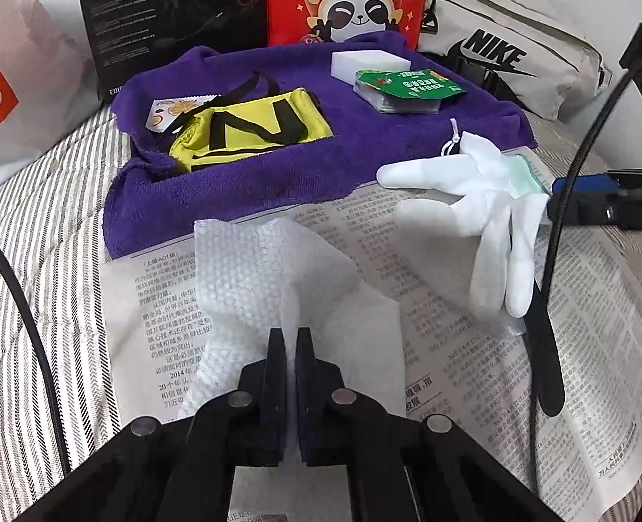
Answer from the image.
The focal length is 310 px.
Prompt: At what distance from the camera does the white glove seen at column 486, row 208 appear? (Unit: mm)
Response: 149 mm.

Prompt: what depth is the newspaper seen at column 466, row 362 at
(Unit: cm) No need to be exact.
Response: 12 cm.

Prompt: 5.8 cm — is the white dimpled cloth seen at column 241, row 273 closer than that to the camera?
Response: No.

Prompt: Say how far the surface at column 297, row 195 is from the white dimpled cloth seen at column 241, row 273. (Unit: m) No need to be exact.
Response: 0.06 m.

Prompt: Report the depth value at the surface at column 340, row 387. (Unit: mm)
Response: 84 mm.

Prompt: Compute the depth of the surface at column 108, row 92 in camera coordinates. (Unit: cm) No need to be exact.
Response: 25 cm.

